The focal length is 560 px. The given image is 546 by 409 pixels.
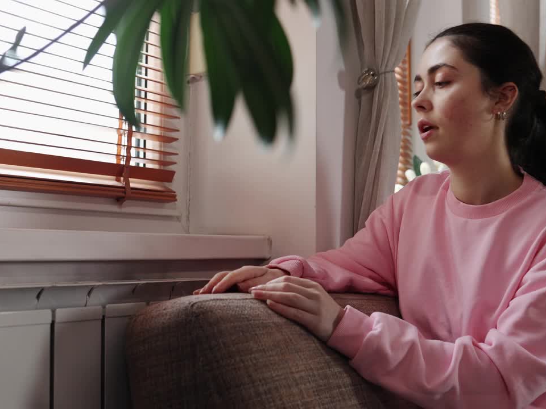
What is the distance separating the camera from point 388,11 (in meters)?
1.60

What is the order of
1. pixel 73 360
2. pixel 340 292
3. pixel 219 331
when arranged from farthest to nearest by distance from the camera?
1. pixel 340 292
2. pixel 73 360
3. pixel 219 331

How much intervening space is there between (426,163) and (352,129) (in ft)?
1.11

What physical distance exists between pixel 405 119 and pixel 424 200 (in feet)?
4.17

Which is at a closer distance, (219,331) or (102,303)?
(219,331)

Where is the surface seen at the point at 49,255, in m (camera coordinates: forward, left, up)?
(1.15, 0.46, -0.10)

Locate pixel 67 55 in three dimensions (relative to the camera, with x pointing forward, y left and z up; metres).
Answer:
(1.14, 0.41, 0.30)

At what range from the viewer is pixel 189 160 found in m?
1.62

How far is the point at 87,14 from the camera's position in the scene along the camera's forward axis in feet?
0.79

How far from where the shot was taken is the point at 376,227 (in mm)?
1280

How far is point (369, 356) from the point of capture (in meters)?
0.84

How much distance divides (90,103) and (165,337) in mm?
606

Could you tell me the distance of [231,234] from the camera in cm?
166

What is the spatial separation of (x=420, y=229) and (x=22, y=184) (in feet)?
2.85

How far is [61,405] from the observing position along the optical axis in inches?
37.4

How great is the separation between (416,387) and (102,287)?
57 cm

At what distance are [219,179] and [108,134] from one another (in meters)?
0.45

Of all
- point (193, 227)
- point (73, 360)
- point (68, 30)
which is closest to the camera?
point (68, 30)

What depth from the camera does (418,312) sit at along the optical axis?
1130mm

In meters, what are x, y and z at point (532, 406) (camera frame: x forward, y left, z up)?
(0.88, -0.41, -0.32)

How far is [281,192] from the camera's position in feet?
5.23

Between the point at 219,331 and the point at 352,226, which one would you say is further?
the point at 352,226

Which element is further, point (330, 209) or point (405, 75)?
point (405, 75)
